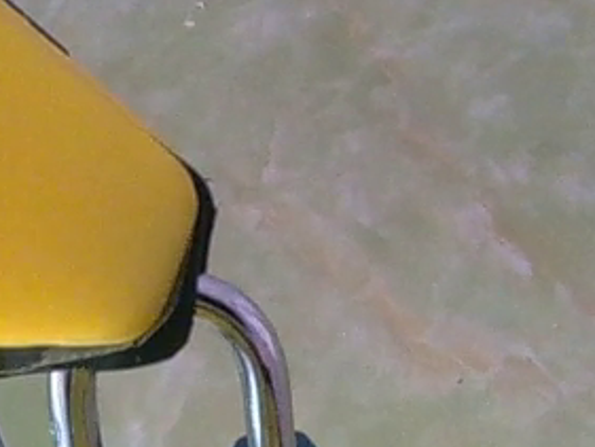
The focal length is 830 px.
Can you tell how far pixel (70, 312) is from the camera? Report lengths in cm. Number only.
6.1
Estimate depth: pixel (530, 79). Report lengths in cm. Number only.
30.3
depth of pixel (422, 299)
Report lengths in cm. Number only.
27.5
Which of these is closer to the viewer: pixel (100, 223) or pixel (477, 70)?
pixel (100, 223)
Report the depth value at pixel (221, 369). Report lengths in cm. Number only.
29.3
